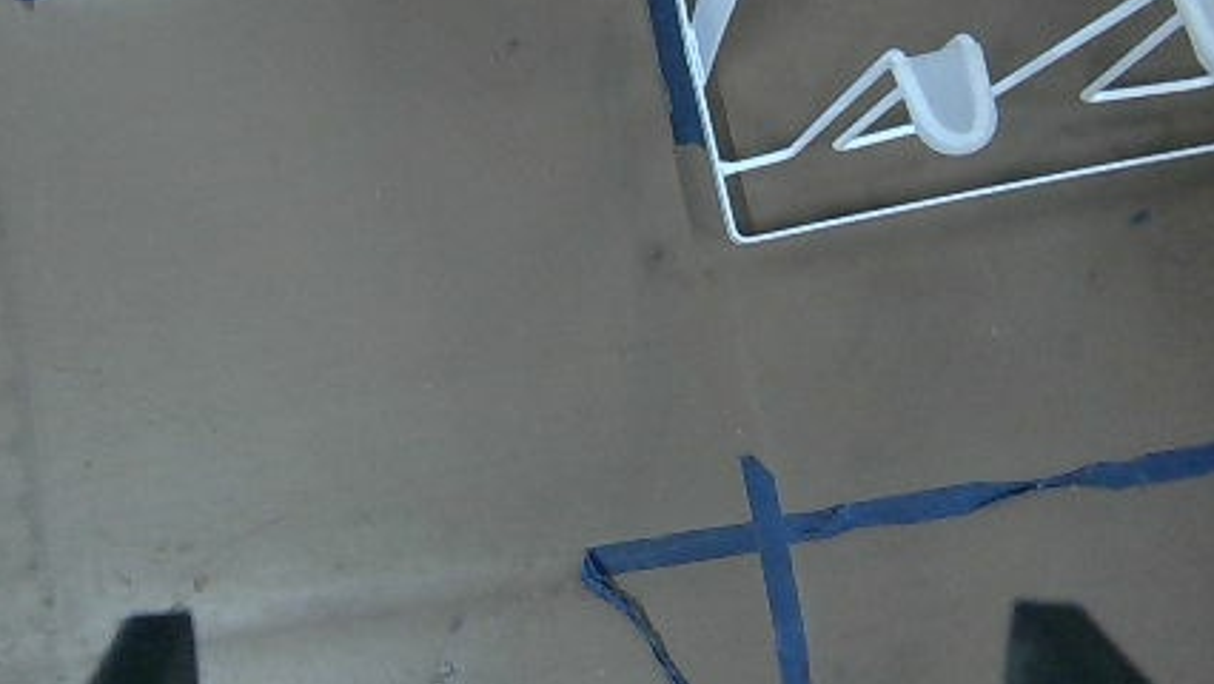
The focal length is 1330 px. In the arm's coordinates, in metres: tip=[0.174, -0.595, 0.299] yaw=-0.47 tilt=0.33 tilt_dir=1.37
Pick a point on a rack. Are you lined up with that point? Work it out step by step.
Rack: at (956, 95)
Going straight down, the gripper lands at: (620, 507)
Offset right in the image ~ 0.081 m
Offset up in the image ~ 0.098 m
Image right, in the arm's axes = (cos(yaw), sin(yaw)) = (cos(-0.47), sin(-0.47)) = (0.892, -0.453)
Image up, in the arm's axes = (-sin(yaw), cos(yaw)) = (0.453, 0.892)
Move = offset right * image right + offset up * image up = 0.081 * (0.892, -0.453) + 0.098 * (0.453, 0.892) = (0.117, 0.051) m
Target = tip + move = (0.174, -0.595) + (0.117, 0.051) = (0.291, -0.544) m
Distance to move = sqrt(0.117**2 + 0.051**2) = 0.128 m
Lined up (within 0.02 m)? 0.128 >= 0.02, so no
